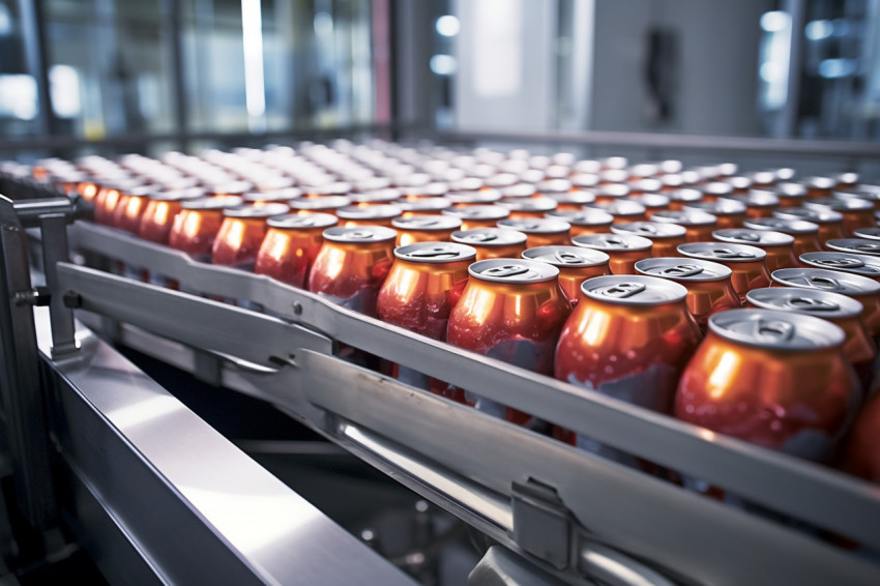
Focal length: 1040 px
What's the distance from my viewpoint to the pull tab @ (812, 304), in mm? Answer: about 432 mm
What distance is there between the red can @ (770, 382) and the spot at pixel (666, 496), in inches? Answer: about 2.2 in
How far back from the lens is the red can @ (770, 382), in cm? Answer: about 37.9 cm
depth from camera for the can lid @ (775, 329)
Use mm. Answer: about 402 mm
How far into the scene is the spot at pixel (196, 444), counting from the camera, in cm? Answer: about 53.7 cm
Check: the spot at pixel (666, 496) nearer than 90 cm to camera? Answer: yes
